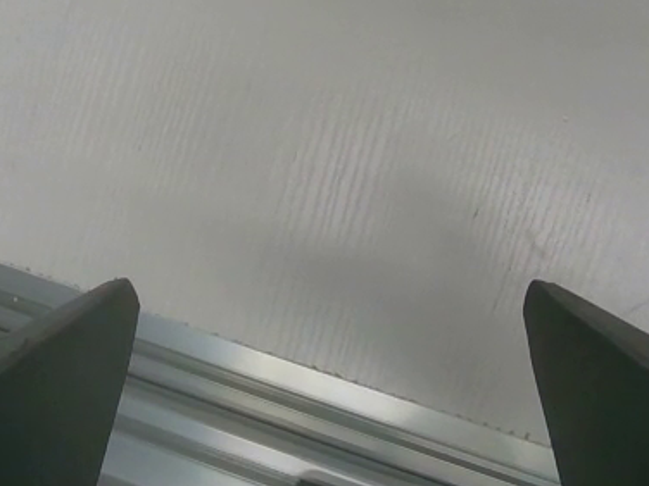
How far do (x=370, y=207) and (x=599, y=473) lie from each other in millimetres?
194

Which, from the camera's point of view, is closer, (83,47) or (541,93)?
(541,93)

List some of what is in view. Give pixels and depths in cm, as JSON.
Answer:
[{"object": "rail", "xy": [294, 404], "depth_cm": 30.6}]

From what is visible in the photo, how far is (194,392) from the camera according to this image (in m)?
0.31

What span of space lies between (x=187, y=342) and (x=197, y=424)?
0.127 feet

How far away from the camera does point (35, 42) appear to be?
0.31m

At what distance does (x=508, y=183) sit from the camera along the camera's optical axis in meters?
0.29

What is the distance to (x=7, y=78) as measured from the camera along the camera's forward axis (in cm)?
31.2

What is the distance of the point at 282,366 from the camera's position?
30.5cm

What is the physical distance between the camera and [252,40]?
296 millimetres

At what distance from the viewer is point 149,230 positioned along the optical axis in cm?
30.8

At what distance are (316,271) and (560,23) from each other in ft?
0.49

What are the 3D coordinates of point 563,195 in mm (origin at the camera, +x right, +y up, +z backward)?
(101, 20, -283)

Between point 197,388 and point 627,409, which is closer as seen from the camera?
point 627,409

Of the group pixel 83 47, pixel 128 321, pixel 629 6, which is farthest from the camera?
pixel 83 47

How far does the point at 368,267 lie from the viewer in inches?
11.66

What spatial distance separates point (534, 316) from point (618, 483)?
48 millimetres

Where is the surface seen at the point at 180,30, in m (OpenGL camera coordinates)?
(-0.065, 0.096, -0.300)
